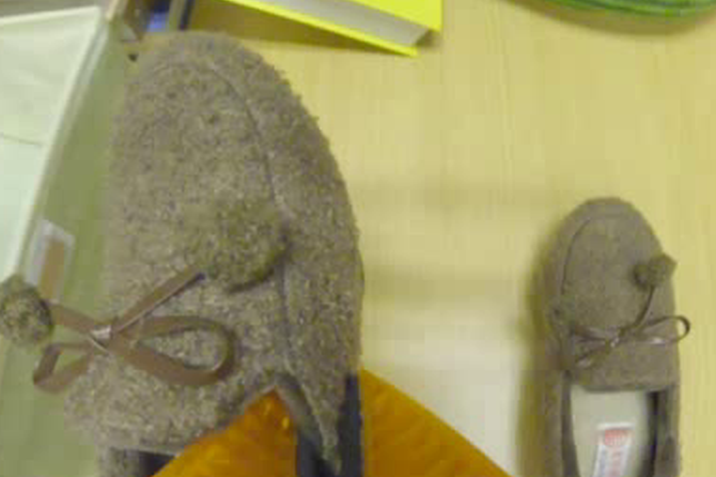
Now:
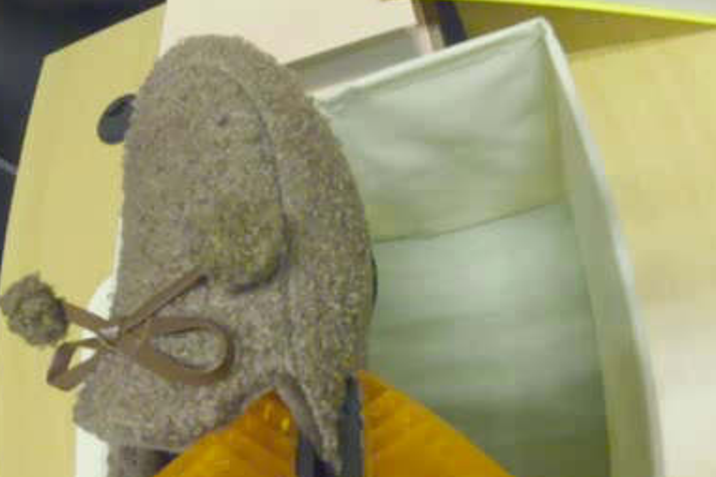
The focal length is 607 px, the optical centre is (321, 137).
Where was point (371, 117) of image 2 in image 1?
out of view
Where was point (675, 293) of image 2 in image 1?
hidden
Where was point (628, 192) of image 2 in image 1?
hidden
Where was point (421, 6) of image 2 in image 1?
out of view
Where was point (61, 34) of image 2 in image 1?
out of view
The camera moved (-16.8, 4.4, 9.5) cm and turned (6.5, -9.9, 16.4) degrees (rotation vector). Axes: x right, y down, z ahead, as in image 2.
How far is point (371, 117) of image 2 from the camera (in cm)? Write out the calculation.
Match in image 1: out of view, so can't triangulate
Depth by eye: about 26.3 cm
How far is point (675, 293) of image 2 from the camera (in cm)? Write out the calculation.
Match in image 1: hidden, so can't triangulate
Depth by eye: about 28.2 cm
